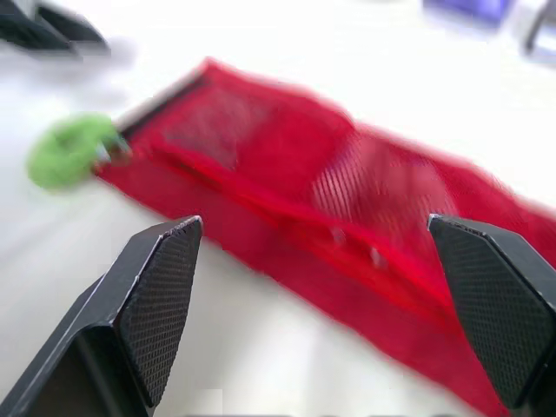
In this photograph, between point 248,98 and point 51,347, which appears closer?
point 51,347

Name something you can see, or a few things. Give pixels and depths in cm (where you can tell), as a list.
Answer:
- green tag (65, 153): 26.7 cm
- pouch (287, 165)

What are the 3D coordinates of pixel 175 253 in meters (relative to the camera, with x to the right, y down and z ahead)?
(-0.025, 0.011, 0.079)

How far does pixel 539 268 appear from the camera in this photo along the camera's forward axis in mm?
64

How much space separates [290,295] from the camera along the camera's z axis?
0.707 feet

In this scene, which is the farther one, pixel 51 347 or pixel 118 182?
pixel 118 182

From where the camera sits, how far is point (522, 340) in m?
0.063

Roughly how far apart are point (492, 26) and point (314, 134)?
0.356m

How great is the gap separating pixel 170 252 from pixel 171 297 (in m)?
0.010

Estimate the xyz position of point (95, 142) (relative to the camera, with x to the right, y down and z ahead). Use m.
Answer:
(-0.148, -0.050, 0.268)

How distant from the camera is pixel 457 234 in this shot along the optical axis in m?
0.086

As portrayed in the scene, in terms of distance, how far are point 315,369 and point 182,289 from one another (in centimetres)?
13.5

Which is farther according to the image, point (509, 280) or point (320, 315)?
point (320, 315)

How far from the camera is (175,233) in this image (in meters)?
0.081

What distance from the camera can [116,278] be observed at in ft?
0.211

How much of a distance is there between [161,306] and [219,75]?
0.324m

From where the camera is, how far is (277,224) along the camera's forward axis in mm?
240

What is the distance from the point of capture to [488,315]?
7.3cm
